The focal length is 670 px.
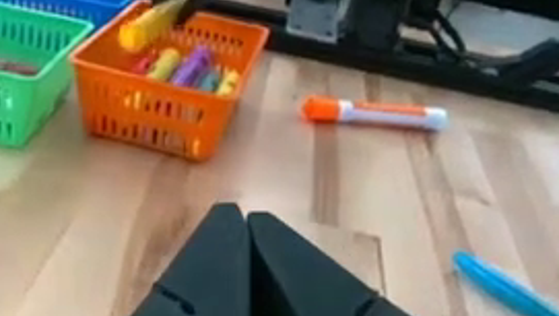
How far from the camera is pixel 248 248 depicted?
9.0 centimetres

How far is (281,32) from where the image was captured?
2.143ft

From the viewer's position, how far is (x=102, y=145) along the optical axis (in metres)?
0.44

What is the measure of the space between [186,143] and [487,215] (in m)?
0.21

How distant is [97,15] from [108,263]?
0.24m

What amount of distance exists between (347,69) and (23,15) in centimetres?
31.3

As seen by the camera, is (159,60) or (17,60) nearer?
(17,60)

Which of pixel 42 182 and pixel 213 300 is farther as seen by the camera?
pixel 42 182

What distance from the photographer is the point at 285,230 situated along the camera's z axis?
0.10 metres

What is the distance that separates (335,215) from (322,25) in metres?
0.30

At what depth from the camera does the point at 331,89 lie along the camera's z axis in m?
0.60

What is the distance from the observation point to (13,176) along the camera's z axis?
384mm

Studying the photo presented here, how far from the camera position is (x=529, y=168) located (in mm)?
549

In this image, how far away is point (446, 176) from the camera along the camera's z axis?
0.51 m

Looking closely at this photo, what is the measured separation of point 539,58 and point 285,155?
30.6 cm

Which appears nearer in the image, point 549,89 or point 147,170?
point 147,170

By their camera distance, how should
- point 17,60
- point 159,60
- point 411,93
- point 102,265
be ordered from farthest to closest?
point 411,93 > point 159,60 > point 17,60 > point 102,265

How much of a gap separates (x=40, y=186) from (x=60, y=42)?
0.14 metres

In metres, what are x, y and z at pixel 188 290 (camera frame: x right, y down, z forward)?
(-0.010, 0.015, 0.075)

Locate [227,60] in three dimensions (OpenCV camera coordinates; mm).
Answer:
(-43, -79, 538)

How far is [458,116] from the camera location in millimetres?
611

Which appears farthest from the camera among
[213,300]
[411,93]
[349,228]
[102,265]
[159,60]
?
[411,93]

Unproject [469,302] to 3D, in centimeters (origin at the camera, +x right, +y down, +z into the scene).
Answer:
(10.1, 7.8, 38.4)
